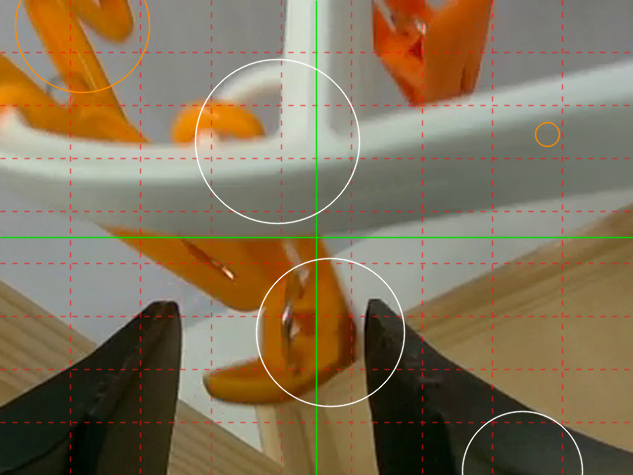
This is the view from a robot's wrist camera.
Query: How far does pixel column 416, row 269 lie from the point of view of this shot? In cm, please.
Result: around 60 cm
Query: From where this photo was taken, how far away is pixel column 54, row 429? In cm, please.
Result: around 8 cm
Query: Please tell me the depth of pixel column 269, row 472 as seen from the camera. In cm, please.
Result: around 42 cm
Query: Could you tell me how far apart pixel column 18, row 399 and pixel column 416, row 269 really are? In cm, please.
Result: around 53 cm
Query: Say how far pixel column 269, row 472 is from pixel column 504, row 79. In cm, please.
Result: around 37 cm
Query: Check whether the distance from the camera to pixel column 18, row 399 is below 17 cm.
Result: yes
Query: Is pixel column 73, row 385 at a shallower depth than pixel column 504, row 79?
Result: yes
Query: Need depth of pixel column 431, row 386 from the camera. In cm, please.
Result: around 10 cm
